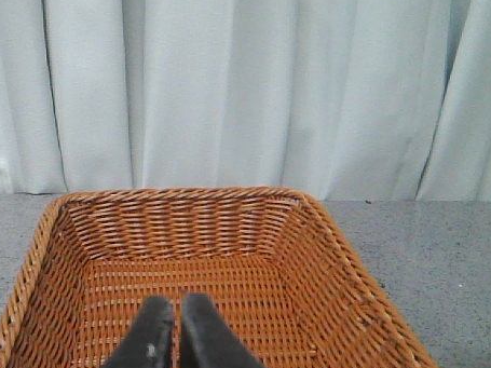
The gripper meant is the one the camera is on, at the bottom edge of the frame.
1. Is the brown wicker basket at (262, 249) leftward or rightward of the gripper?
Right.
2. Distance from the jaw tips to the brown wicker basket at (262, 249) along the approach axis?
About 13.9in.
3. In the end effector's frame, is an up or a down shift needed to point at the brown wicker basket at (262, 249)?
Down.
